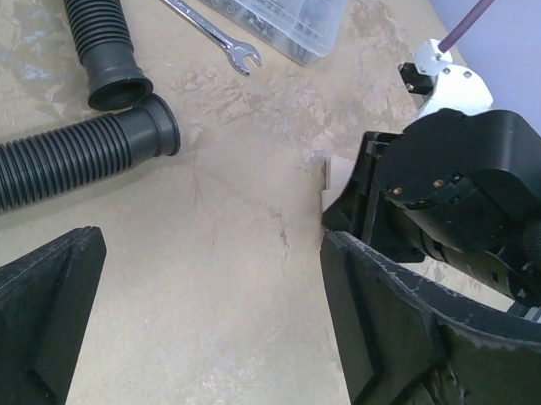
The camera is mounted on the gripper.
1. The wrench seen at x=188, y=13 is on the left or the right of the end effector?
Left.
2. How far forward until the jaws are level with the wrench seen at x=188, y=13?
12.9 in.
